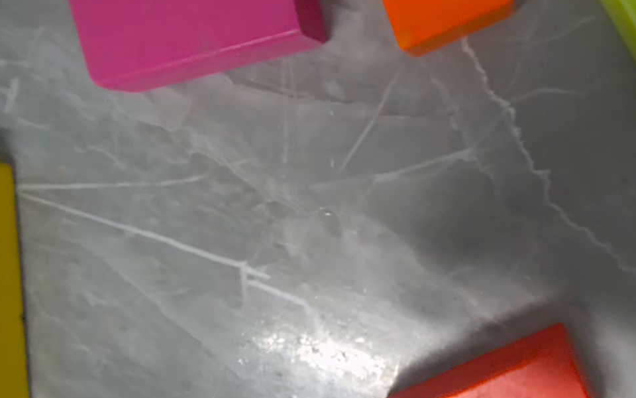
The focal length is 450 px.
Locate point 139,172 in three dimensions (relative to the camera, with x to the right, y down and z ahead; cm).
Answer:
(-5.1, -0.7, 16.1)

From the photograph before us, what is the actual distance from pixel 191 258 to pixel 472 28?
10.7cm

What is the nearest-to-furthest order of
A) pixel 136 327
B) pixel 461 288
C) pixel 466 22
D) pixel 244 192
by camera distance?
pixel 466 22
pixel 461 288
pixel 244 192
pixel 136 327

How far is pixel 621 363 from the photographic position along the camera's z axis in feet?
0.343

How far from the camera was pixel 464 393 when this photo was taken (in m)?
0.111

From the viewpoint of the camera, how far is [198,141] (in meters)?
0.151

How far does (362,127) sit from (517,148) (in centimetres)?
4.4

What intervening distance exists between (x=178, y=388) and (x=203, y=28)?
10.8cm

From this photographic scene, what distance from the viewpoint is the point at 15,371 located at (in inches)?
7.28

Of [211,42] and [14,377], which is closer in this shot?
[211,42]

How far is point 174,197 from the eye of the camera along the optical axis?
0.515 feet

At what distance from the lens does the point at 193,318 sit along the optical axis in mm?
161

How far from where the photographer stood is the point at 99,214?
169mm

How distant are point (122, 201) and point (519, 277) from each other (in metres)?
0.125

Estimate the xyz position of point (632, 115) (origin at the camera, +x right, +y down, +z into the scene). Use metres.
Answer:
(0.079, -0.021, 0.097)

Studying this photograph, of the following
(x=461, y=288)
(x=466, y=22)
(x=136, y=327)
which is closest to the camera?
(x=466, y=22)

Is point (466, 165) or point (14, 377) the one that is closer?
point (466, 165)

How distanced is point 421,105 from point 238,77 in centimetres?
5.4

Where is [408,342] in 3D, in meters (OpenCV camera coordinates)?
(0.027, 0.040, 0.131)

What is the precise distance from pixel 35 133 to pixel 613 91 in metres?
0.175

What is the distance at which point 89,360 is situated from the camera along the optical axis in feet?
0.592

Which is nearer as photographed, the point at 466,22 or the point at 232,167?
the point at 466,22

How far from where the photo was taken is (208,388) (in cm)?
16.3
